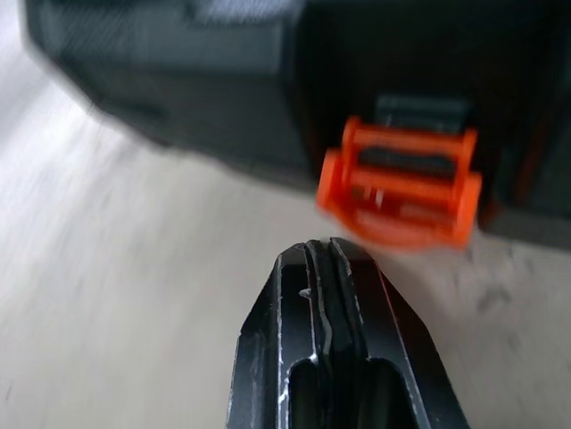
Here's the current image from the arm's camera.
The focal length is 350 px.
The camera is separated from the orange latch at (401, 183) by 0.07m.
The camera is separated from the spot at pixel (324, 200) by 0.07m.
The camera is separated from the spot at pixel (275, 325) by 0.06m.
